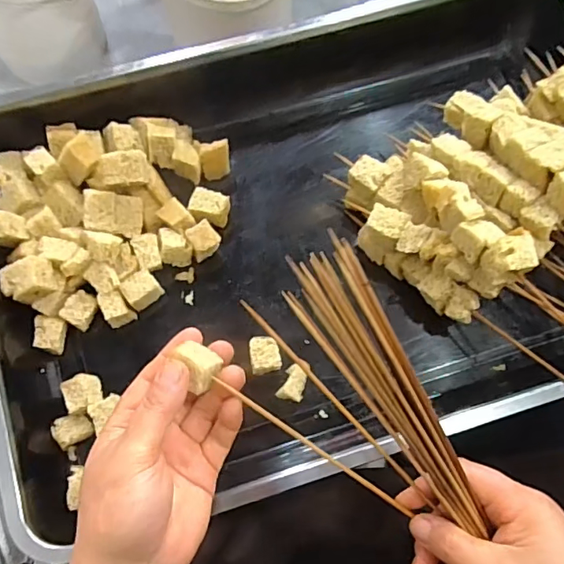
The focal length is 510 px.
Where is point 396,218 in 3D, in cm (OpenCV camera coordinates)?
(9.7, -4.6, 43.9)

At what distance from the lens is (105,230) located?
464mm

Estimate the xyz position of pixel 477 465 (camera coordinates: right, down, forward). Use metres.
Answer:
(0.123, 0.116, 0.297)

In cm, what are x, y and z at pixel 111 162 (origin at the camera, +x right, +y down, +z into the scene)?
(-14.1, -9.1, 45.8)

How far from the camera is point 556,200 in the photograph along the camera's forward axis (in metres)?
0.404

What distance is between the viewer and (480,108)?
1.506 feet

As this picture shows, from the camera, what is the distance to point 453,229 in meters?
0.417

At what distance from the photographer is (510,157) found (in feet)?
1.423

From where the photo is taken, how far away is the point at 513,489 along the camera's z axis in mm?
280

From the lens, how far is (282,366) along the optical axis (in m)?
0.436

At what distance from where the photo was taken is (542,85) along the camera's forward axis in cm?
48.7

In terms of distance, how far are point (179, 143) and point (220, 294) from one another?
140 mm

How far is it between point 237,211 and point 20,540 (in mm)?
330

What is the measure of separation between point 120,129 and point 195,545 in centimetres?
36.7

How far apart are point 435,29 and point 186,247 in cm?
57.9

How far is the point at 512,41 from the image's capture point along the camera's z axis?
1.880 feet
